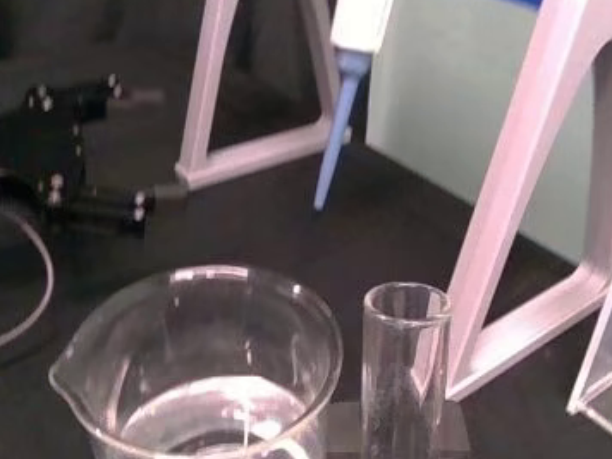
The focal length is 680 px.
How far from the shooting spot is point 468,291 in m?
0.344

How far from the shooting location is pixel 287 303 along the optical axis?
0.277 metres

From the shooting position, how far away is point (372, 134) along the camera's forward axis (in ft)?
3.515

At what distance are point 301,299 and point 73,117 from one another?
0.198 m

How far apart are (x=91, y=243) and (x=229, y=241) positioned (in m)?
0.097

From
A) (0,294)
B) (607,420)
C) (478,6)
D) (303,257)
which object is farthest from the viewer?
(478,6)

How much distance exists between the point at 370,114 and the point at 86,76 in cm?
46.5

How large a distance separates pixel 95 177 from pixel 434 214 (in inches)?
10.97

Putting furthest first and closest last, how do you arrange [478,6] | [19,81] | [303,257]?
1. [478,6]
2. [19,81]
3. [303,257]

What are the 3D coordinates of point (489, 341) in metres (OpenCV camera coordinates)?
(0.110, 0.067, 0.401)

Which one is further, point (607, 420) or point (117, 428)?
point (607, 420)

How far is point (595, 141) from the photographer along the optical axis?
1.217ft

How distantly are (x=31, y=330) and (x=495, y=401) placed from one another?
27.7cm

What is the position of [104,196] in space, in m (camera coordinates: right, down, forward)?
(-0.107, -0.018, 0.366)

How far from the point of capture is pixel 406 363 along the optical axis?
0.444 feet

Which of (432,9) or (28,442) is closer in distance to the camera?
(28,442)

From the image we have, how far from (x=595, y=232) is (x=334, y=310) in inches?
6.82

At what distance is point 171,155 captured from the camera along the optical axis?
599 millimetres

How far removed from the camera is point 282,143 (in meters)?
0.603

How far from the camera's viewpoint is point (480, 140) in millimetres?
906

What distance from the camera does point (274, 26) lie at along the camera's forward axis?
0.931m

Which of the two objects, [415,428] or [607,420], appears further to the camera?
[607,420]

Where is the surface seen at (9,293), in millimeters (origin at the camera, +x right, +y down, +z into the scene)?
(-188, 40, 442)
